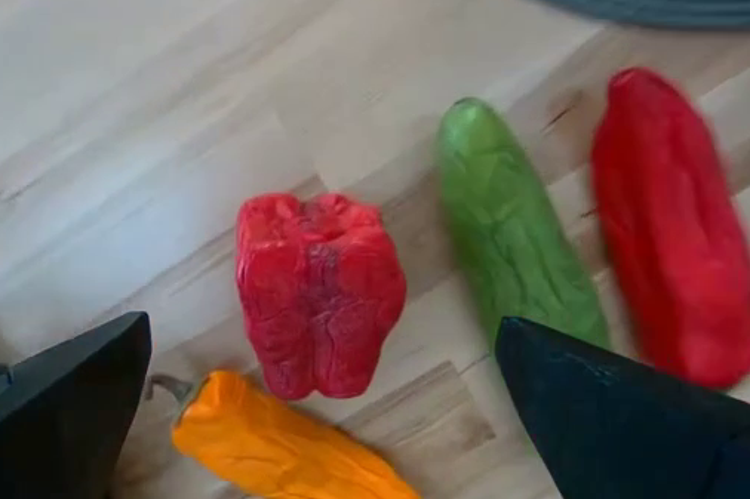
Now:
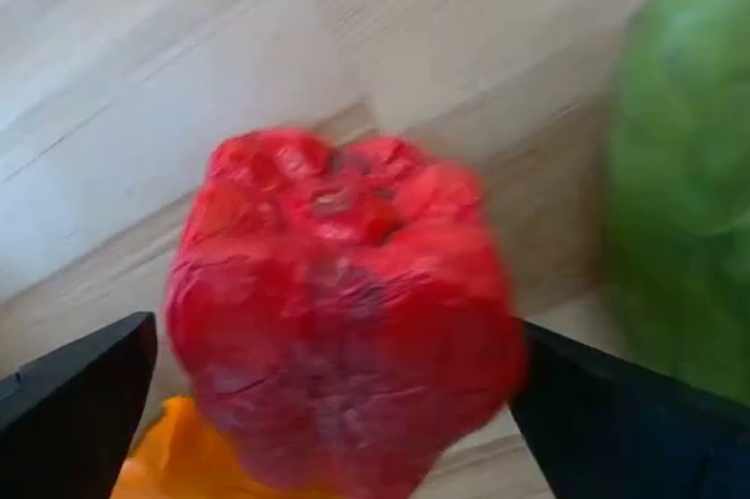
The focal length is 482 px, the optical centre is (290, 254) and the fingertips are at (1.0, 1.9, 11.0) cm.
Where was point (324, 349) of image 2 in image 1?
[315, 285]
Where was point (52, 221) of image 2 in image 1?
[125, 264]
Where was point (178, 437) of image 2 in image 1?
[219, 393]
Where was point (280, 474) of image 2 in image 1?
[293, 380]
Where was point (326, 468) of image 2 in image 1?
[319, 368]
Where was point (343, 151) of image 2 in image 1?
[308, 203]
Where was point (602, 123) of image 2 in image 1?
[438, 181]
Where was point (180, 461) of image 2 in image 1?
[226, 402]
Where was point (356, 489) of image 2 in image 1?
[336, 383]
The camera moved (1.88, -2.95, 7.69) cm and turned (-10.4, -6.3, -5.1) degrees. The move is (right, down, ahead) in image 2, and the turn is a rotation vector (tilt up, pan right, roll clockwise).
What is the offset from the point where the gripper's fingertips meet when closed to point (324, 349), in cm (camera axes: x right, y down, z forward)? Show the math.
Same point in image 1: (315, 285)
Lens distortion: small
With the camera's turn undone = (315, 285) rotated by (10.4, 6.3, 5.1) degrees = (370, 202)
Parallax in y = 202 - 349 = -147 px
Pixels from centre = 202 - 254 = -52 px
Depth = (focal length * move down - pixels from centre * move ahead) / parallax = (482 * (-2.95) - (-52) * 7.69) / (-147) = (-1421.9 - (-399.88)) / (-147) = -1022.02 / (-147) = 7.0 cm
Right of the camera = (x - centre x) * depth / focal length = (324 - 290) * 7.0 / 482 = 0.5 cm
Down from the camera = (y - centre y) * depth / focal length = (349 - 254) * 7.0 / 482 = 1.4 cm
Offset = (right, down, depth) - fingertips = (0.5, 1.4, 7.0) - (1.0, 1.9, 11.0) = (-0.5, -0.5, -4.0) cm
Between the fingers? no
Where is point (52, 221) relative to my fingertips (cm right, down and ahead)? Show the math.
Same point in image 1: (125, 264)
Lens distortion: small
With the camera's turn undone = (125, 264) rotated by (10.4, 6.3, 5.1) degrees = (184, 165)
Parallax in x = 184 - 52 = 132 px
Pixels from centre = 184 - 290 = -106 px
Depth = (focal length * move right - pixels from centre * move ahead) / parallax = (482 * 1.88 - (-106) * 7.69) / 132 = (906.16 - (-815.14)) / 132 = 1721.3 / 132 = 13.0 cm
Right of the camera = (x - centre x) * depth / focal length = (52 - 290) * 13.0 / 482 = -6.4 cm
Down from the camera = (y - centre y) * depth / focal length = (221 - 254) * 13.0 / 482 = -0.9 cm
Offset = (right, down, depth) - fingertips = (-6.4, -0.9, 13.0) - (1.0, 1.9, 11.0) = (-7.4, -2.8, 2.0) cm
Between the fingers? no
